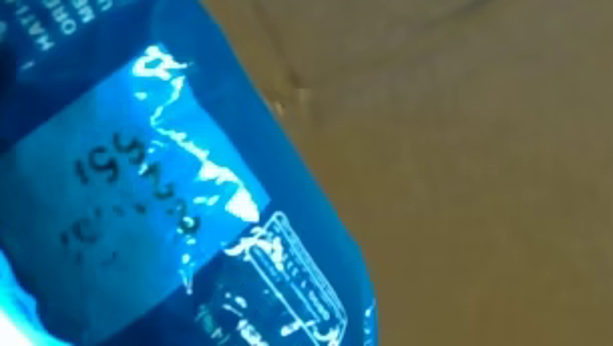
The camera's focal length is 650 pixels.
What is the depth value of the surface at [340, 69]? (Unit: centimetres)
about 19.7 centimetres
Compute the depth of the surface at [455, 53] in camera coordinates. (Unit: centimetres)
about 19.2 centimetres
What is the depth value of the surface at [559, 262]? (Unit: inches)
about 10.0 inches
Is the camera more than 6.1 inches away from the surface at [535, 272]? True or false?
true
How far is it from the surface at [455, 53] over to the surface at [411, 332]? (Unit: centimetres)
about 14.4 centimetres
